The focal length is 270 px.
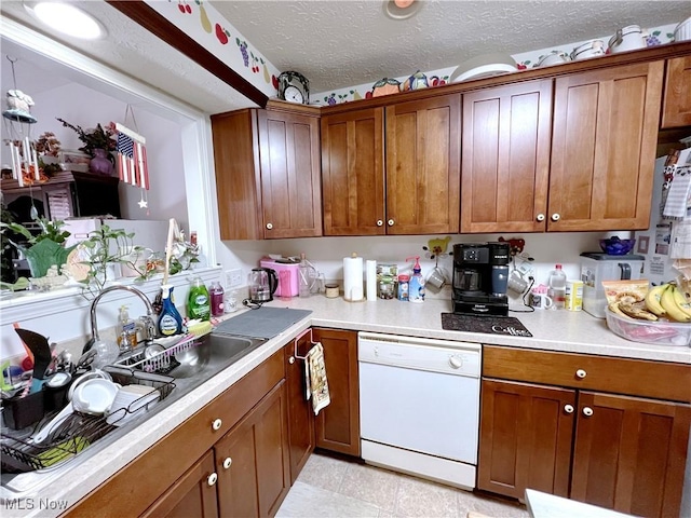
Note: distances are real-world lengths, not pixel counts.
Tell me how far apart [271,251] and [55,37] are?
1.54 m

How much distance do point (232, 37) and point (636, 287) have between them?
7.68 feet

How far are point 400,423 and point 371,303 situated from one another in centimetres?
69

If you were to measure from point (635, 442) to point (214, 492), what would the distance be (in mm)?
1645

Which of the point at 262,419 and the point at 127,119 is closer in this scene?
the point at 262,419

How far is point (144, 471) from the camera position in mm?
670

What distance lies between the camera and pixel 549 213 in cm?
140

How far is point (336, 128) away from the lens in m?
1.70

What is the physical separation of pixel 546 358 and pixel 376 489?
3.65ft

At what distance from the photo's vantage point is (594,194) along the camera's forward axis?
52.4 inches

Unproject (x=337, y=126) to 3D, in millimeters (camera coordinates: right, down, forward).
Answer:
(-51, -832, 1694)

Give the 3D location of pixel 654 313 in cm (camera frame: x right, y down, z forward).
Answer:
(132, 23, 115)

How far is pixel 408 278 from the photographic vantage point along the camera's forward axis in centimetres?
183

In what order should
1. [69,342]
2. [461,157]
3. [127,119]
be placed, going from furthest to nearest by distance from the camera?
[127,119]
[461,157]
[69,342]

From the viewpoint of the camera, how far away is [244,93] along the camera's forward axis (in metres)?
1.45

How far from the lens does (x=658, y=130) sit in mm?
1230

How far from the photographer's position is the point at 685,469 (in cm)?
108

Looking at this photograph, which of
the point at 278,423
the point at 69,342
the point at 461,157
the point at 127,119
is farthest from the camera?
the point at 127,119

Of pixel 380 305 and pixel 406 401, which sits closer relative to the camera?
pixel 406 401

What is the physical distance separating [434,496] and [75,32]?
8.26 feet

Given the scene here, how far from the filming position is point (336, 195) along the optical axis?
1.75 meters

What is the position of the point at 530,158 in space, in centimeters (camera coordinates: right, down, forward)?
(96, -52, 139)

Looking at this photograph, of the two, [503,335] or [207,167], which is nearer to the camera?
[503,335]
